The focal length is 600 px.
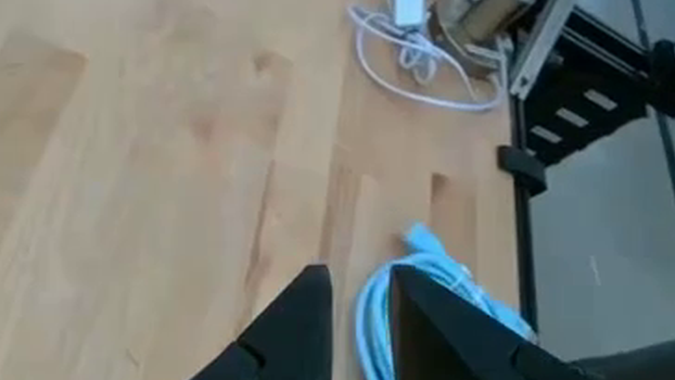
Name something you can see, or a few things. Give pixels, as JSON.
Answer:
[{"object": "light blue cable", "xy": [447, 271]}]

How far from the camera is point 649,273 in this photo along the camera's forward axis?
2133 mm

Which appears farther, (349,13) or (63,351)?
(349,13)

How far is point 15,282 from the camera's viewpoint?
0.299 metres

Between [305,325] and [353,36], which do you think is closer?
[305,325]

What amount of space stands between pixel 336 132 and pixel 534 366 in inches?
15.85

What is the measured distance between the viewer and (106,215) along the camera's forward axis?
339 millimetres

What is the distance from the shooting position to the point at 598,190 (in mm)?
2201

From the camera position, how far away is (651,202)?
7.686 feet

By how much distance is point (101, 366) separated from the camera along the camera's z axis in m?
0.304

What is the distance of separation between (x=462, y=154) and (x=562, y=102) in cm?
29.5

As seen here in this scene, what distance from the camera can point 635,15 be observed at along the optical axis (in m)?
2.947

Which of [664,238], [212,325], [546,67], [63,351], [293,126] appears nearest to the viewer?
[63,351]

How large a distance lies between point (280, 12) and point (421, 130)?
0.510 feet

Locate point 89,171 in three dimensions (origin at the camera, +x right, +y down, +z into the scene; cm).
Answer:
(-14.6, -1.1, 34.6)

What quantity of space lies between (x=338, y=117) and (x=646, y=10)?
9.782ft

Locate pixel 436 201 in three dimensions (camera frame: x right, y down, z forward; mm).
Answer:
(79, 9, 491)

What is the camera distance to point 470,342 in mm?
76
